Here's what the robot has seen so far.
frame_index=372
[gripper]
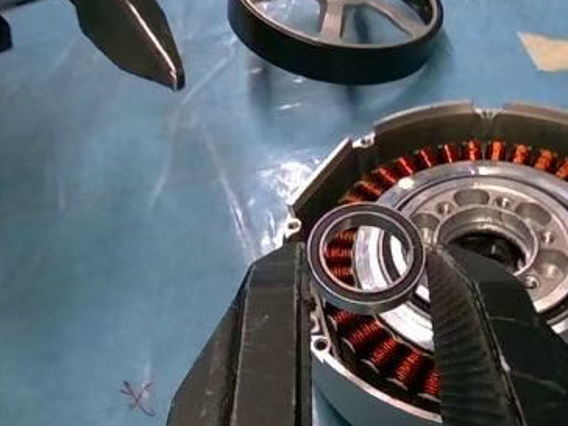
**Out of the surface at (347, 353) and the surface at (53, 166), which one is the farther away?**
The more distant is the surface at (53, 166).

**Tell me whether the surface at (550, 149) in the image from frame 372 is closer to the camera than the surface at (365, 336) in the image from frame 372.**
no

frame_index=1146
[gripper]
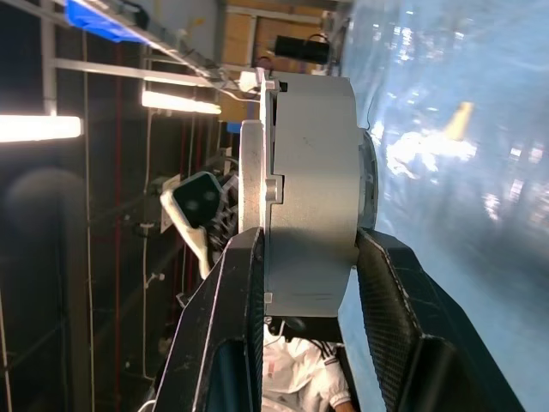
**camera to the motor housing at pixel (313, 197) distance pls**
Close to 9 centimetres.

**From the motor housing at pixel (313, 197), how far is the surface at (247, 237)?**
Estimated: 2 centimetres.

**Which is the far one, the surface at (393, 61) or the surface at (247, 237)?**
It would be the surface at (393, 61).

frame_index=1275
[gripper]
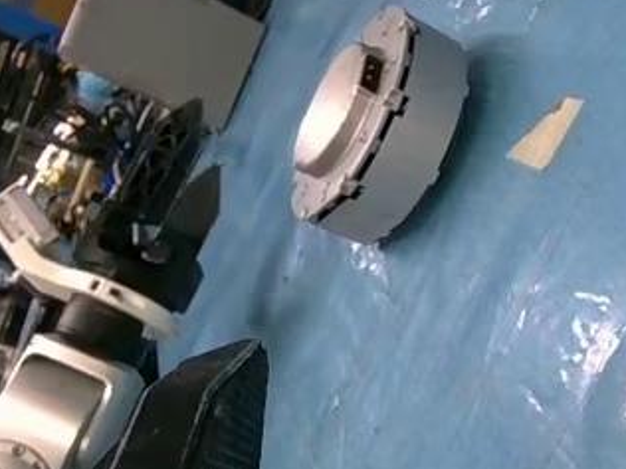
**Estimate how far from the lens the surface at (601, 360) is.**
It's about 19 centimetres away.

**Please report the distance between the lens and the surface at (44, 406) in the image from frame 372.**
About 16 centimetres.

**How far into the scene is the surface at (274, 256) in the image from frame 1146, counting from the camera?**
I'd say 10 centimetres.

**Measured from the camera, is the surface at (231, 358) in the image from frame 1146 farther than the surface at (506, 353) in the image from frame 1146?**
no

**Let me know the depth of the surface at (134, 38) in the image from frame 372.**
The surface at (134, 38) in the image from frame 372 sits about 16 centimetres away.

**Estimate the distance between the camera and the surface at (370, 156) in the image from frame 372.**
The camera is 16 centimetres from the surface at (370, 156) in the image from frame 372.

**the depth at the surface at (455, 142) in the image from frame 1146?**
23 centimetres or so.

